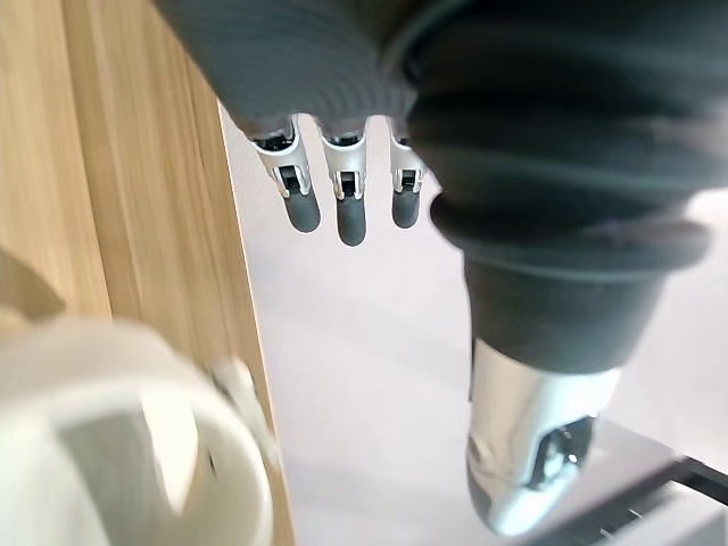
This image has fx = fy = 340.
Between point column 55, row 35 and point column 57, row 481, the one that comes first in depth is point column 57, row 481.
The straight-line distance between point column 57, row 481 and point column 55, row 35 is 177 millimetres.
The difference in camera distance, point column 35, row 212 minus point column 618, row 363, is 59 millimetres.
The camera sees point column 269, row 80 at a depth of 68 millimetres.
Comparing point column 66, row 455 with point column 577, row 448, the object at greater depth is point column 66, row 455.
